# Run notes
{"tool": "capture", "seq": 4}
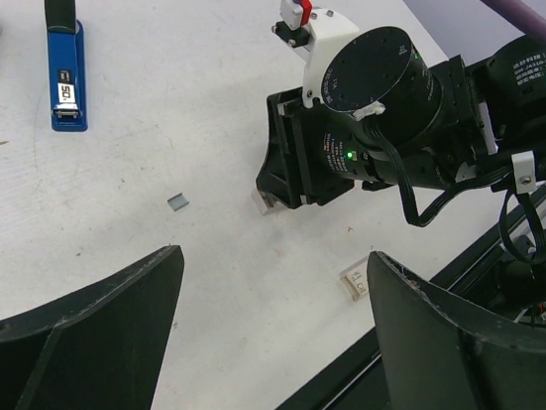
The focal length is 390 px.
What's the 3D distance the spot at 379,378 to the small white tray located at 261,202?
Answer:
22.8 centimeters
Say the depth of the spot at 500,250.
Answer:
53.8 centimeters
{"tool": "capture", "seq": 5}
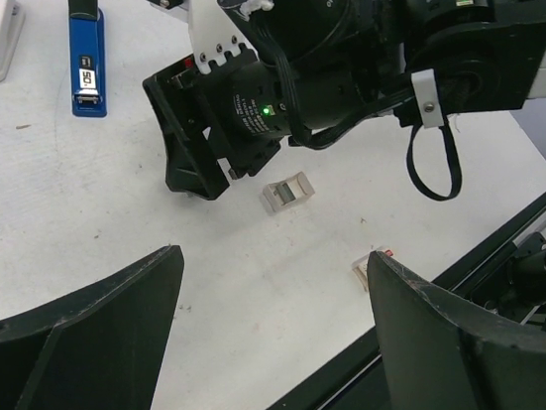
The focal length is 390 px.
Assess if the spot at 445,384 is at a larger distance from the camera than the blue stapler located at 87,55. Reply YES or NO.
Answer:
NO
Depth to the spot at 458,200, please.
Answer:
54.5 centimeters
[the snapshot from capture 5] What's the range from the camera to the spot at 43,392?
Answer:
6.8 centimeters
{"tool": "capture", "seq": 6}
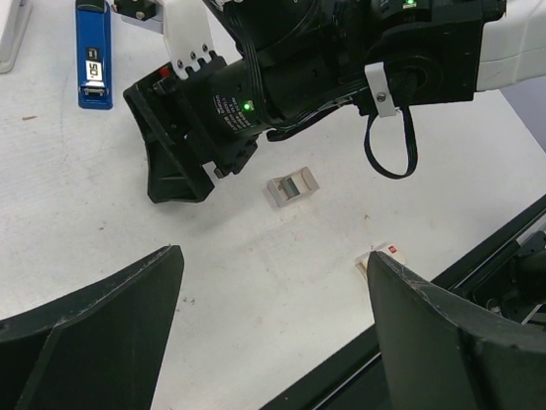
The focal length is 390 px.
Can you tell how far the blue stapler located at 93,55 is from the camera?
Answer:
38.8 centimeters
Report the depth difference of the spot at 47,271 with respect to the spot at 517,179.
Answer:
-27.2 centimeters
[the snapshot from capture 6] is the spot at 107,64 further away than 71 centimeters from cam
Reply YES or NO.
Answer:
NO
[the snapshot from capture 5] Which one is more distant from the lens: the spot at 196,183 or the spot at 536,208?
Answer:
the spot at 536,208
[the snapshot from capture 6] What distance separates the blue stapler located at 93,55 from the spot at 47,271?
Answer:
21.1 centimeters
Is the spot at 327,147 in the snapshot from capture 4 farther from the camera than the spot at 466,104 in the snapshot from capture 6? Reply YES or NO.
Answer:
NO
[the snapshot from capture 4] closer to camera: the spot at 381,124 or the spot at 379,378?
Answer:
the spot at 381,124
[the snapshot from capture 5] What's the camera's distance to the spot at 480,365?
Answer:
5.9 centimeters
